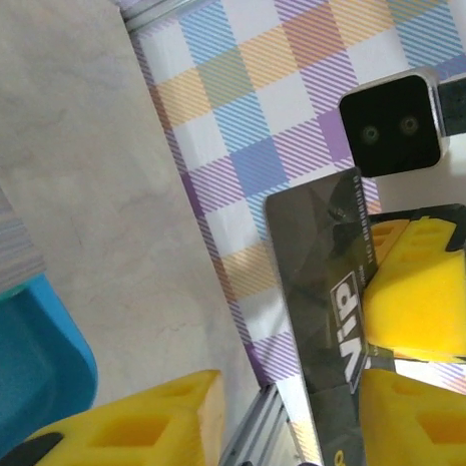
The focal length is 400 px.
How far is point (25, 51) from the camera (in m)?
0.417
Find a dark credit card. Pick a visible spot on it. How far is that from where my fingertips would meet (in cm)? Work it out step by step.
Where the fingertips would meet: at (291, 390), depth ≈ 9.3 cm
Dark credit card: at (317, 219), depth ≈ 9.3 cm
Forward = object depth − fingertip depth = 9.3 − 9.3 = 0.0 cm
Right of the fingertips ≈ 0.6 cm
Down from the fingertips ≈ -4.0 cm
Straight-line distance = √(forward² + right² + down²) = √(0.0² + 0.6² + (-4.0)²) = 4.0 cm
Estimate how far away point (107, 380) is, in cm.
36.9
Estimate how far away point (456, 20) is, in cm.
64.7
